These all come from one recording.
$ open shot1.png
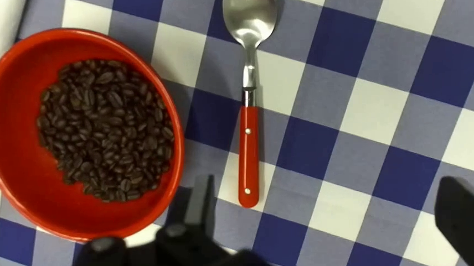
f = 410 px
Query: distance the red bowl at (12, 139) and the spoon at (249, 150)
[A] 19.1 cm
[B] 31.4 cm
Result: [A]
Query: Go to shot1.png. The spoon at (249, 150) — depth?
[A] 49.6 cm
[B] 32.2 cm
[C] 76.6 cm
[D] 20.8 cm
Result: [B]
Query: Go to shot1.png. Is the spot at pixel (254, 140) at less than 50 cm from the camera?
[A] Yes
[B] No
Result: [A]
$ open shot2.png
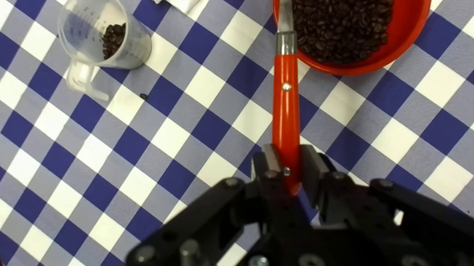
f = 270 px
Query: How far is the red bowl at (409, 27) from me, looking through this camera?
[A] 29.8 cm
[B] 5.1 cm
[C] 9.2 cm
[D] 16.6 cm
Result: [A]
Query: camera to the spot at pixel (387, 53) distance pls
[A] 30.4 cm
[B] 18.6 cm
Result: [A]
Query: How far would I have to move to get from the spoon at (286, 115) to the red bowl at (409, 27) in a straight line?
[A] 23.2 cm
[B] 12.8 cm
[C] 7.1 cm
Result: [A]
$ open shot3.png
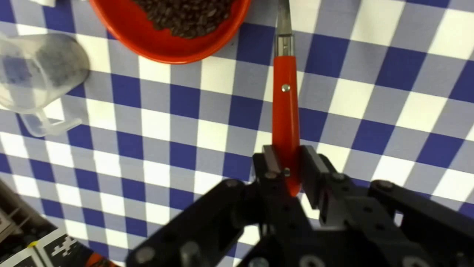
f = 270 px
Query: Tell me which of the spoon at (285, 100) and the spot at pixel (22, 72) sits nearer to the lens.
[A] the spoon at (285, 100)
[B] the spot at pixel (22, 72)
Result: [A]
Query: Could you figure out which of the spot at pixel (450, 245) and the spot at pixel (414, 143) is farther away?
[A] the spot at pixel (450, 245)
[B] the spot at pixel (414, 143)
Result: [B]
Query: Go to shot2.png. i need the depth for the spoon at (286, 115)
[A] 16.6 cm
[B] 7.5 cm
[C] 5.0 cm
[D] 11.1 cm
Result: [A]
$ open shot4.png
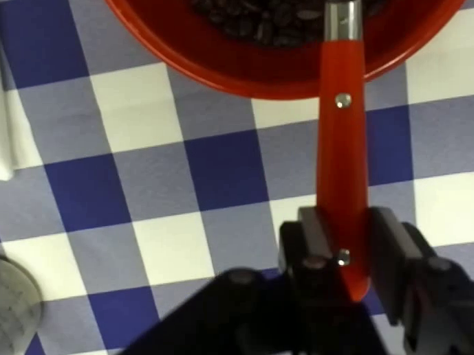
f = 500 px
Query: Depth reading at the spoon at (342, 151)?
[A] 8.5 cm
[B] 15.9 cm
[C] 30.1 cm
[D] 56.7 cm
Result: [B]
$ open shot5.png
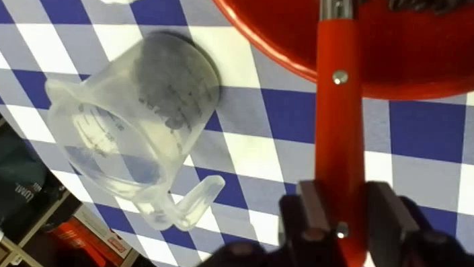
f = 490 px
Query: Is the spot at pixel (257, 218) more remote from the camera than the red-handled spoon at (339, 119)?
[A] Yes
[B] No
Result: [A]
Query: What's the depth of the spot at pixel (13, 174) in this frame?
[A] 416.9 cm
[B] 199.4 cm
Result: [B]
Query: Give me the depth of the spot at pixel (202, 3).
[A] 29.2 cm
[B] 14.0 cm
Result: [A]
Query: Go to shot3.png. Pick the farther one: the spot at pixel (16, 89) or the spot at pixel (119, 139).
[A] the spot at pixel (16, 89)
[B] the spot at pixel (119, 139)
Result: [B]
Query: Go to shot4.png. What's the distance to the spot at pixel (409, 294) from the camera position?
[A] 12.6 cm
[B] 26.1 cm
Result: [A]
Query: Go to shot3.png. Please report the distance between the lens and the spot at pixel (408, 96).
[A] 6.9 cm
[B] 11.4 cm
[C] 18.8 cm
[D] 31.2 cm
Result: [D]
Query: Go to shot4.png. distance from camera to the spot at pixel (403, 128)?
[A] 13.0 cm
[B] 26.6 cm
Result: [B]
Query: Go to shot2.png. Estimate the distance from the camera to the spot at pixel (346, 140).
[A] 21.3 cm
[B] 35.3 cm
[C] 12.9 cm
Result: [B]
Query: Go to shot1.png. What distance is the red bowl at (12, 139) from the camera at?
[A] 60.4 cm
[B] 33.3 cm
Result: [B]
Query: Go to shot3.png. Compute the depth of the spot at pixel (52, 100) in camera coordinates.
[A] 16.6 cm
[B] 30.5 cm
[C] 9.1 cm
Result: [B]
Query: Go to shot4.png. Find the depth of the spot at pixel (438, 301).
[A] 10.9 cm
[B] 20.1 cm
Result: [A]
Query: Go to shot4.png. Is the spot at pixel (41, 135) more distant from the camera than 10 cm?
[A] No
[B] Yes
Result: [B]
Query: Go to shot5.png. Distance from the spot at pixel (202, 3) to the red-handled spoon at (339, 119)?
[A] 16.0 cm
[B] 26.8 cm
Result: [A]
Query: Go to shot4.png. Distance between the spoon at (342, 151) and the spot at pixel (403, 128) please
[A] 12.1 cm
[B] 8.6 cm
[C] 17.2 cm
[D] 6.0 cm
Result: [A]
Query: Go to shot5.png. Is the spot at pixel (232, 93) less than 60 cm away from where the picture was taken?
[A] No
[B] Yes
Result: [B]
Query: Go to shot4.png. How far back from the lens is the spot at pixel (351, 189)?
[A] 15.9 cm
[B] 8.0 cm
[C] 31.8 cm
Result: [A]
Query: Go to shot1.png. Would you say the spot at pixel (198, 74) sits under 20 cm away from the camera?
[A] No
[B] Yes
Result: [A]
